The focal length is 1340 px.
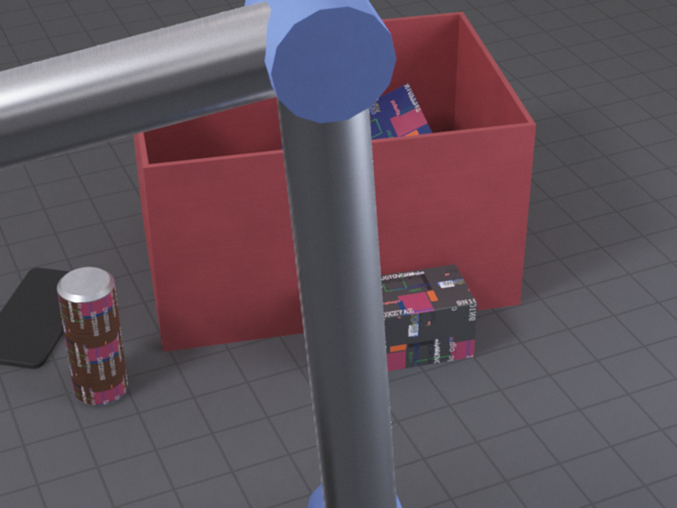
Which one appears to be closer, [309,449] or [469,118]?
[309,449]

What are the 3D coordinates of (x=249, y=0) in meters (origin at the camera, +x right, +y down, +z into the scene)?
(-0.052, -0.149, 0.788)

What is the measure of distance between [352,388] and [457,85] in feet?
2.37

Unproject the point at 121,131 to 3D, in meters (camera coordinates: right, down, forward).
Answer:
(-0.124, -0.070, 0.768)

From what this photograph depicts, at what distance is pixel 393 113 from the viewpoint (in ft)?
4.83

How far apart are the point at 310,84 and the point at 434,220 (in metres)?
0.61

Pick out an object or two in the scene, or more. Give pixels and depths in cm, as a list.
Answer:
- phone [32, 320]: 140.2 cm

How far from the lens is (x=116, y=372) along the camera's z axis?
4.229 ft

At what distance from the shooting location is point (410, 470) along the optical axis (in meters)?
1.23

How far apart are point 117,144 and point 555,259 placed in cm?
58.2

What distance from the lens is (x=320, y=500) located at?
103.4 cm

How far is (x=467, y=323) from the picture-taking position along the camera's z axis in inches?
52.49

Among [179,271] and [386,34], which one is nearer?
[386,34]

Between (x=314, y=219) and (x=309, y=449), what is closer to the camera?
(x=314, y=219)

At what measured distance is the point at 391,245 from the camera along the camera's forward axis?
135.3 cm

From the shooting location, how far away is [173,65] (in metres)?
0.75

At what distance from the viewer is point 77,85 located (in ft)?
2.46

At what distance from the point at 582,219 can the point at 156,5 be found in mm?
813
